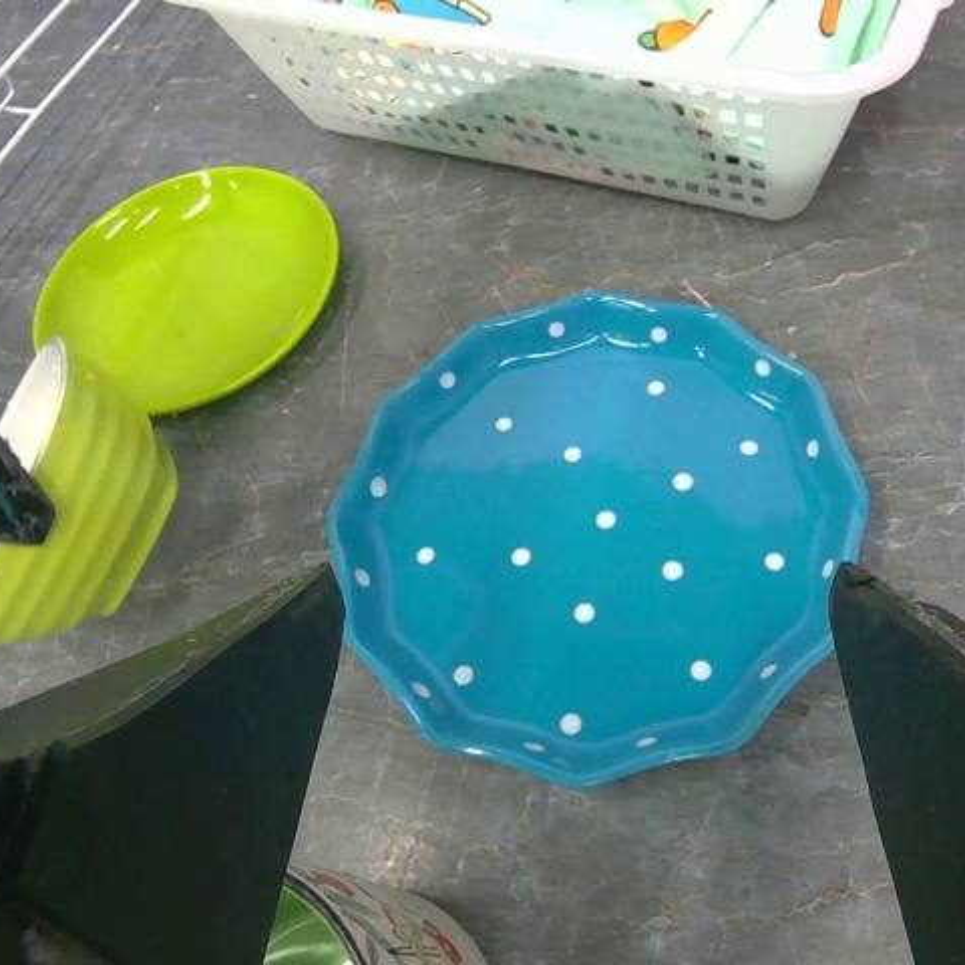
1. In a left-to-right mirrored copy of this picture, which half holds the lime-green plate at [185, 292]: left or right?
right
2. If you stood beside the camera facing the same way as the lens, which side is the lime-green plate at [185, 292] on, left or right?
left
